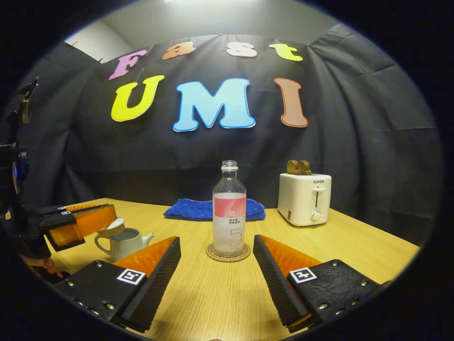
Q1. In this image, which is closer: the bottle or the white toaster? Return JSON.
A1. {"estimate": "bottle"}

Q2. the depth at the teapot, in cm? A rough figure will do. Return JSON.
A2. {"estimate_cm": 19}

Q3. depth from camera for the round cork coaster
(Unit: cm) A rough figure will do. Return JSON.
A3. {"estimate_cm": 26}

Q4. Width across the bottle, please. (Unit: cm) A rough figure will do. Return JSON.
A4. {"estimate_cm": 6}

